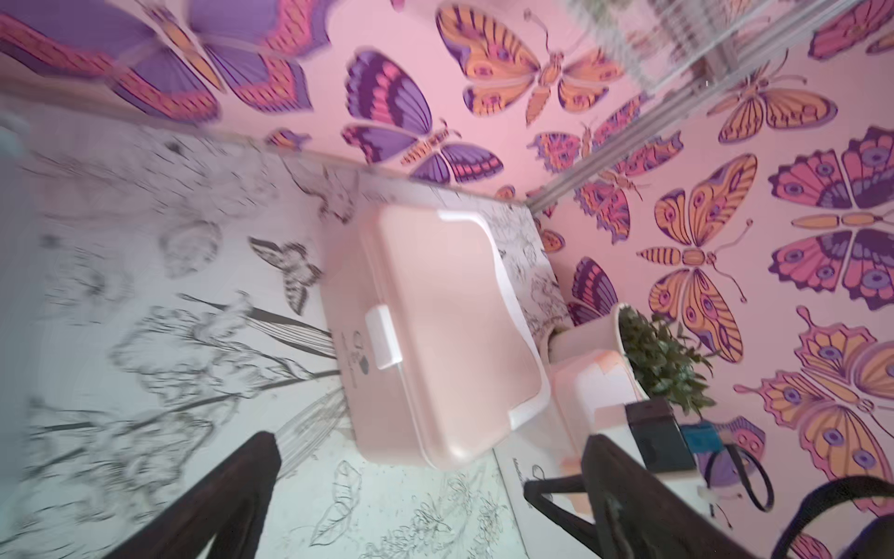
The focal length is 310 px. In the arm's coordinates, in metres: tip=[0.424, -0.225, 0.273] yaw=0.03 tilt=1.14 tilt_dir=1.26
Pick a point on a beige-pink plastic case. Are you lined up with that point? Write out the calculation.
Beige-pink plastic case: pixel (450, 309)
Spot straight below the gripper: (257, 471)
Error right in the image ~ 0.100 m
Error up in the image ~ 0.116 m
Image right, in the arm's axes = (cos(yaw), sin(yaw)) = (cos(0.03), sin(0.03)) = (1.000, 0.030)
Image up, in the arm's axes = (-sin(yaw), cos(yaw)) = (-0.030, 1.000)
Move = error right * image right + error up * image up = 0.100 * (1.000, 0.030) + 0.116 * (-0.030, 1.000) = (0.097, 0.119) m
Goal = tip + move = (0.424, -0.225) + (0.097, 0.119) = (0.521, -0.106) m
Distance to move = sqrt(0.097**2 + 0.119**2) = 0.154 m
Lined up (within 0.02 m)? 0.154 >= 0.02, so no
